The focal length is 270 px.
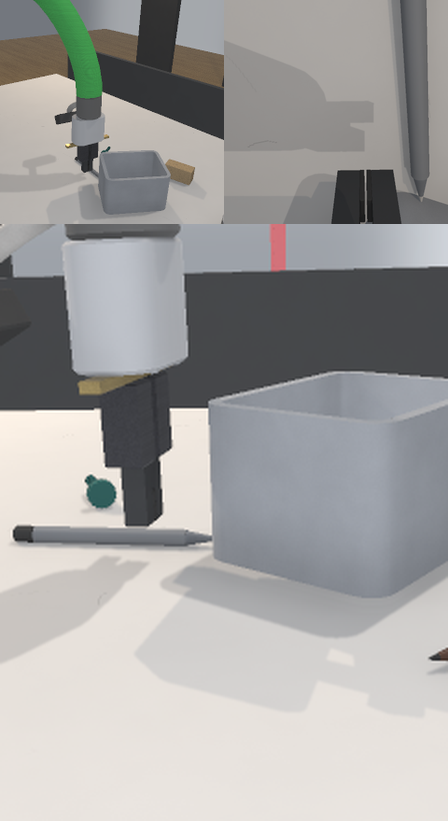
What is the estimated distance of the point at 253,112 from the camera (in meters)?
0.136

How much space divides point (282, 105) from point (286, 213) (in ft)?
0.253

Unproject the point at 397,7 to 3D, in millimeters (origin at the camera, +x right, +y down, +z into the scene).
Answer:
(25, -42, 105)

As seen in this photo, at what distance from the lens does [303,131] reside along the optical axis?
13.9cm

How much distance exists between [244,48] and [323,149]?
0.204 feet

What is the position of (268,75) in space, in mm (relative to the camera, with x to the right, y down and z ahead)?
(-30, -17, 126)

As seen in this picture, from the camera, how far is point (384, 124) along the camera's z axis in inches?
5.23

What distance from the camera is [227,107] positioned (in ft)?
0.446

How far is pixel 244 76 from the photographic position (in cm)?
12.7

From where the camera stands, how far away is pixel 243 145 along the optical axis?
14.7 cm

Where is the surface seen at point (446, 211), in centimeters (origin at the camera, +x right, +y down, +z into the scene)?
(6.4, 5.8, 15.1)

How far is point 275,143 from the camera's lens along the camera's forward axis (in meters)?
0.145

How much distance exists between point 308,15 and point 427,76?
55 mm

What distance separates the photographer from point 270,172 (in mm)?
155

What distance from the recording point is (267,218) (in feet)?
0.573
